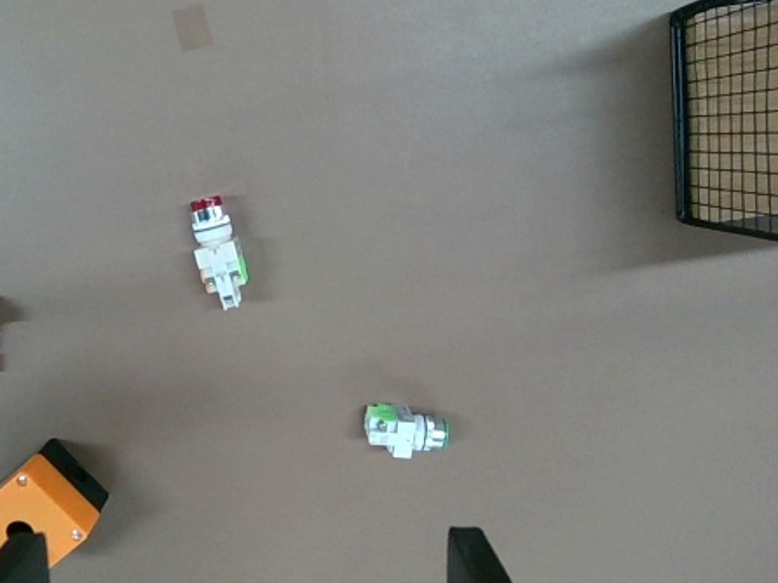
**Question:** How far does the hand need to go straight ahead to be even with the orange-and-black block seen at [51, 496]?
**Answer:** I'd say 0.325 m.

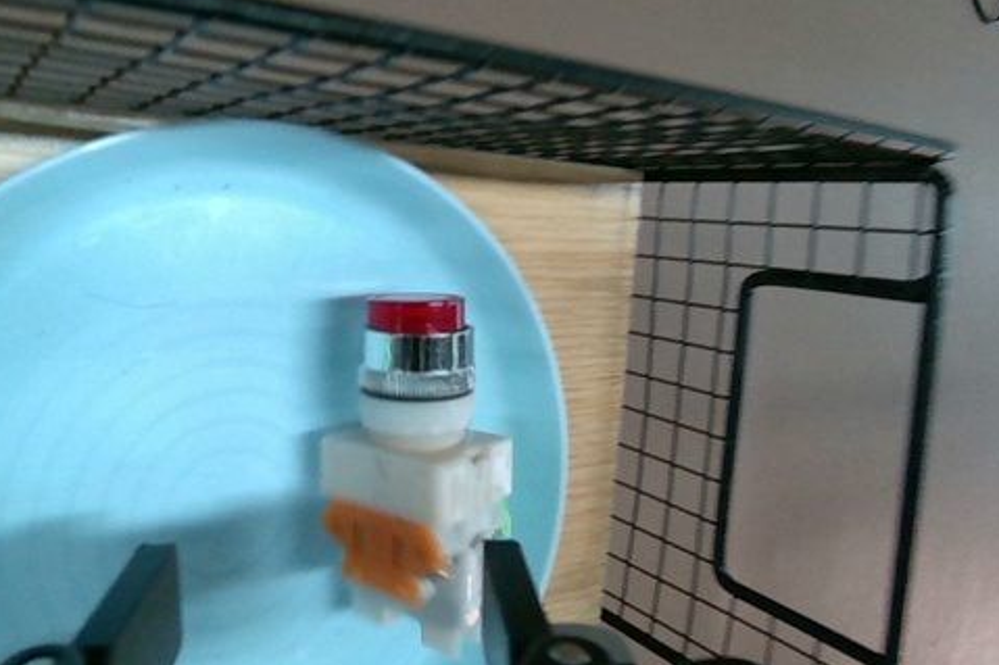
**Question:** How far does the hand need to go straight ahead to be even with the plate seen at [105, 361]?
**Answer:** I'd say 0.018 m.

